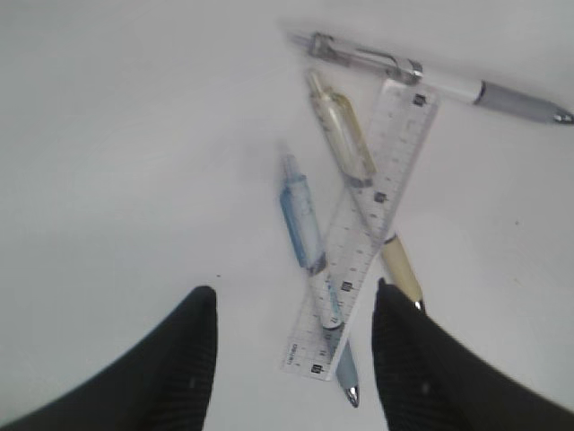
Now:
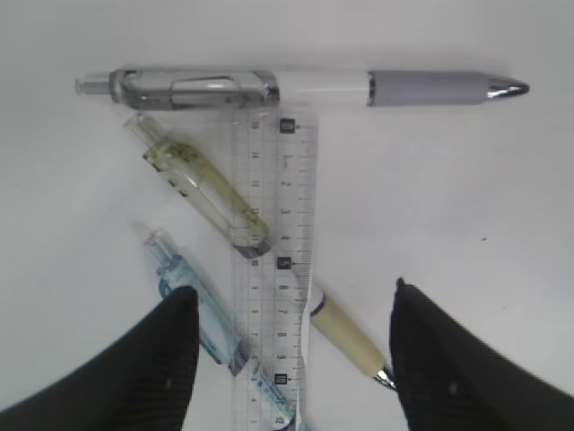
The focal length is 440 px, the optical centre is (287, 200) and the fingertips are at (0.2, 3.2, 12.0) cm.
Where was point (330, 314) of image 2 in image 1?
[396, 248]
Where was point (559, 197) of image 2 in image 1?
out of view
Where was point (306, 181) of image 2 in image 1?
[417, 142]
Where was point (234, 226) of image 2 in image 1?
[354, 161]
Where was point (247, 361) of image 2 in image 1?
[325, 267]
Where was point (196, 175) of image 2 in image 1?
[342, 118]
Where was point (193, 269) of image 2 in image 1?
[309, 187]
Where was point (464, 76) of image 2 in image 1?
[541, 102]
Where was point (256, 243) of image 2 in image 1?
[365, 178]
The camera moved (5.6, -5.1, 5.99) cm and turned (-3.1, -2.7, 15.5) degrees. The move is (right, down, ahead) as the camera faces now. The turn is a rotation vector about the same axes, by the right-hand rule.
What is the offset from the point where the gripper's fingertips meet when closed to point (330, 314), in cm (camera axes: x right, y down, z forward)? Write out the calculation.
In image 1: (396, 248)
Lens distortion: small
With the camera's turn undone = (396, 248) rotated by (3.1, 2.7, -15.5) degrees = (424, 191)
Shift in y = 191 − 314 = -123 px
Pixels from centre = 191 − 200 = -9 px
Depth = (focal length × move down − pixels from centre × move ahead) ÷ shift = (440 × (-5.1) − (-9) × 5.99) ÷ (-123) = (-2244 − (-53.91)) ÷ (-123) = -2190.09 ÷ (-123) = 17.8 cm
Right of the camera = (x − centre x) × depth ÷ focal length = (330 − 287) × 17.8 ÷ 440 = 1.7 cm
Down from the camera = (y − centre y) × depth ÷ focal length = (314 − 200) × 17.8 ÷ 440 = 4.6 cm
Offset = (right, down, depth) − fingertips = (1.7, 4.6, 17.8) − (0.2, 3.2, 12.0) = (1.5, 1.4, 5.8) cm
Between the fingers? no
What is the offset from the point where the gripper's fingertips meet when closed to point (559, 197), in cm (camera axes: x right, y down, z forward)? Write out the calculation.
In image 1: out of view, so can't triangulate
Depth ≈ 16.8 cm
Right of the camera = (x − centre x) × depth ÷ focal length = (559 − 287) × 16.8 ÷ 440 = 10.4 cm
Down from the camera = (y − centre y) × depth ÷ focal length = (197 − 200) × 16.8 ÷ 440 = -0.1 cm
Offset = (right, down, depth) − fingertips = (10.4, -0.1, 16.8) − (0.2, 3.2, 12.0) = (10.2, -3.3, 4.8) cm
Between the fingers? no
